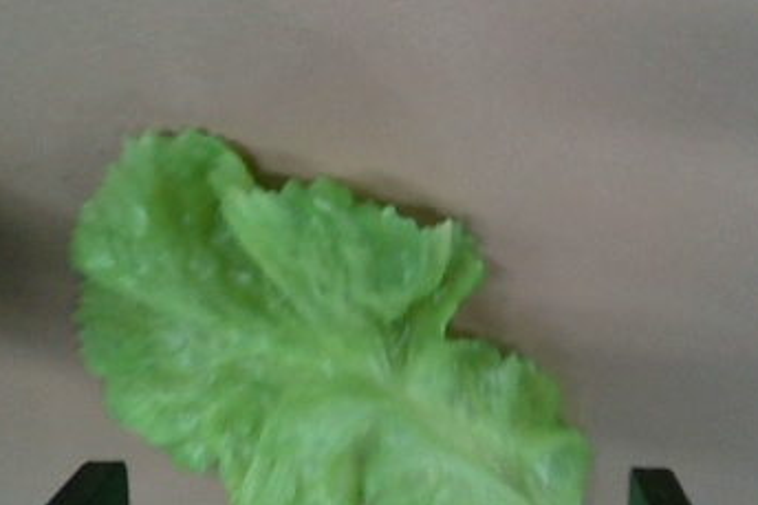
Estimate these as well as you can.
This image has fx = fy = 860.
If one arm comes in from the left edge of the photo and another from the right, which arm is nearer to the lettuce, right or left?
left
With columns numbered from the right edge, is the column shift that would bring the lettuce to the centre positive or negative?
negative
